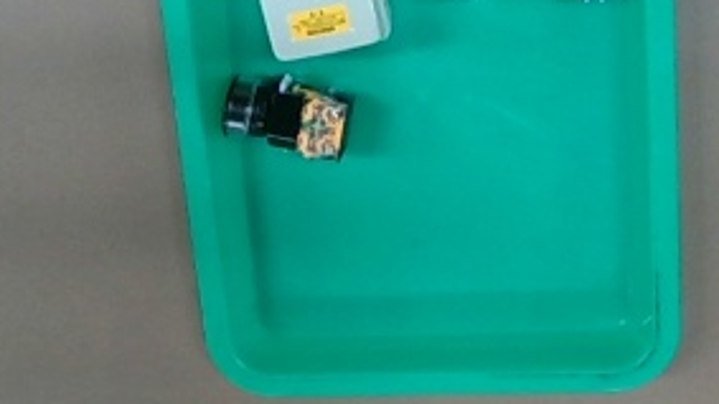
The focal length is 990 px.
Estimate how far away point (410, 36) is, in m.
0.53
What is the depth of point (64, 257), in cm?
58.8
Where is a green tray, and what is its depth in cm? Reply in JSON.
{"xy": [440, 265], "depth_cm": 56.0}
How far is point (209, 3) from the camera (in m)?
0.53
